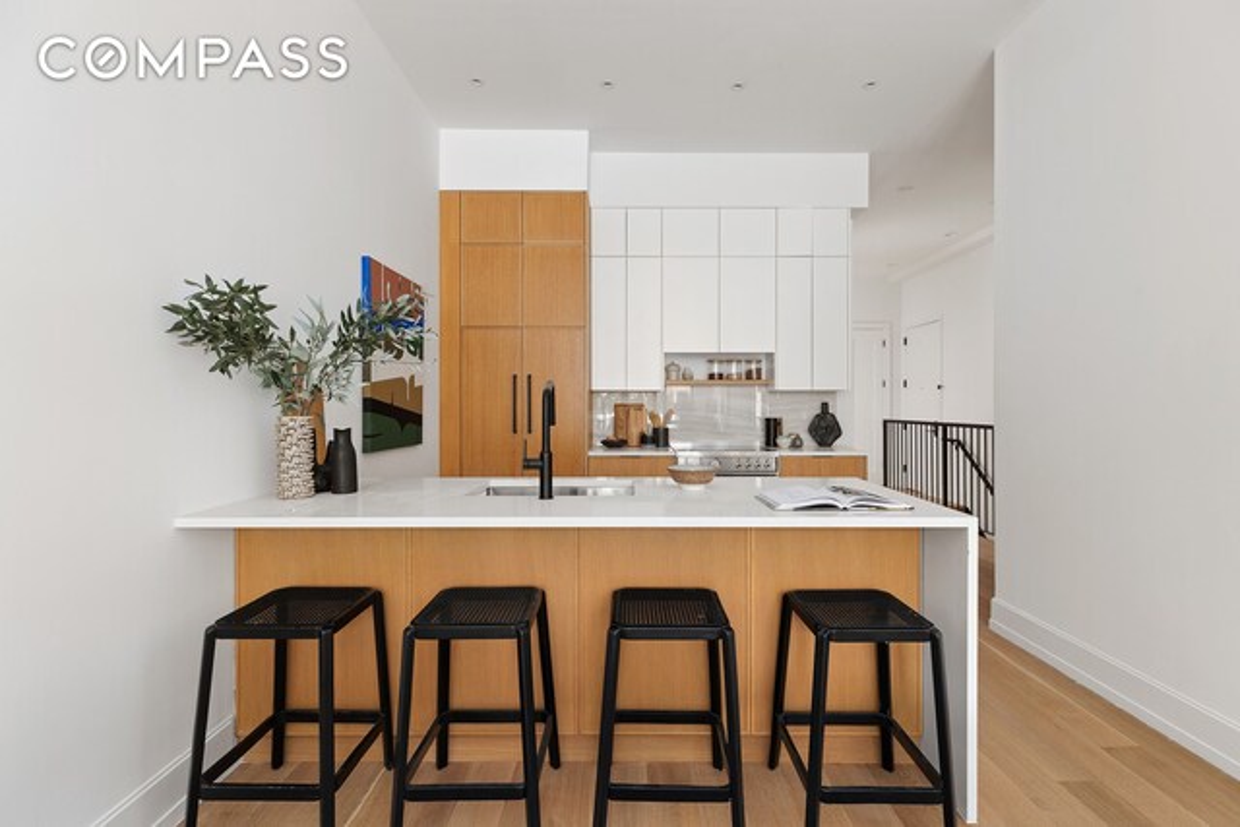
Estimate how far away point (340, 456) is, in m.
2.281
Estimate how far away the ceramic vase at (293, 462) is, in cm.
212.3
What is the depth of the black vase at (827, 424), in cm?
506.2
